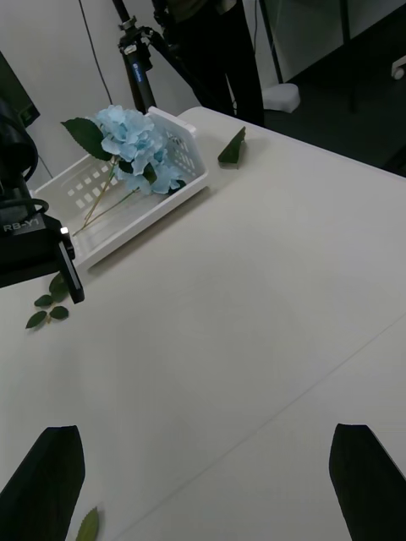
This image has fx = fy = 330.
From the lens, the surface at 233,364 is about 41 centimetres away.
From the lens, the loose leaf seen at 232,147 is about 70 centimetres away.
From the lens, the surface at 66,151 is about 210 centimetres away.
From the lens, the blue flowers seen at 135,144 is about 66 centimetres away.
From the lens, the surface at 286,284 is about 46 centimetres away.
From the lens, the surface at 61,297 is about 66 centimetres away.
